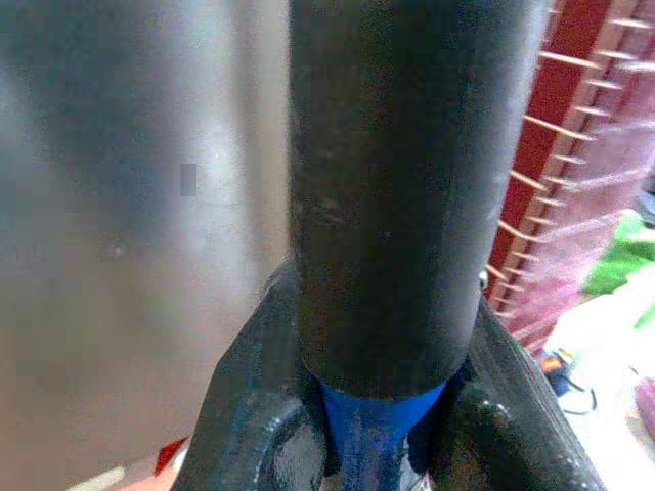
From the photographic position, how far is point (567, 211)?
1.193 ft

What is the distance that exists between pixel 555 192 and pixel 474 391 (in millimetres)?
342

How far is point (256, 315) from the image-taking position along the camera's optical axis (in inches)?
2.71

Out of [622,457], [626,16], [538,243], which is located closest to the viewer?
[626,16]

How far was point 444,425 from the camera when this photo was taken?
6.3 centimetres

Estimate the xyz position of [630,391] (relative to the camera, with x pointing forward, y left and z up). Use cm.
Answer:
(108.5, -81.7, -40.0)

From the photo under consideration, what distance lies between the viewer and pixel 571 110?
31.9cm

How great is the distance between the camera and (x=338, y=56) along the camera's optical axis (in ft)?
0.159

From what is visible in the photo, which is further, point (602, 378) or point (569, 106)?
point (602, 378)

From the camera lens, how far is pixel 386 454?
0.205 feet

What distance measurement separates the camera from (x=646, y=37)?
0.279 metres

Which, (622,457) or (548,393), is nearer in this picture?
(548,393)

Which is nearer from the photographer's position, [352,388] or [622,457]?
[352,388]

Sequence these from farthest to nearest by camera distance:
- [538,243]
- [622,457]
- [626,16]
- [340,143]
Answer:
[622,457] > [538,243] > [626,16] > [340,143]

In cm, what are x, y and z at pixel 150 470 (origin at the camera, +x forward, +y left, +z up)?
(83.2, 35.5, -46.6)

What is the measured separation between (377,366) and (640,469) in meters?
1.199

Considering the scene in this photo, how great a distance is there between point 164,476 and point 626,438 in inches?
41.35

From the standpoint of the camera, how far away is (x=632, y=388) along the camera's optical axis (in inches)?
43.15

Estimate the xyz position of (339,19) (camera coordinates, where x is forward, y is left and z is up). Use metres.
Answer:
(0.047, -0.002, 0.025)

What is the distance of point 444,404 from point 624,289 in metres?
0.988

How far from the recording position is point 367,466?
0.209 ft
